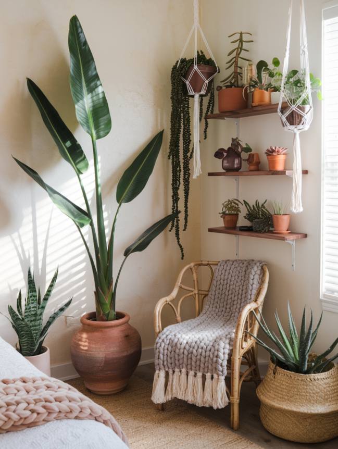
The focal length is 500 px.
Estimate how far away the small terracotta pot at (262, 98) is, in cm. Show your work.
Edges: (252, 97), (270, 97)
True size ≈ 11.0 cm
Apparent size = 270 − 252 = 18 px
Depth = focal length × true size ÷ apparent size = 500 × 11.0 ÷ 18 = 305.6 cm
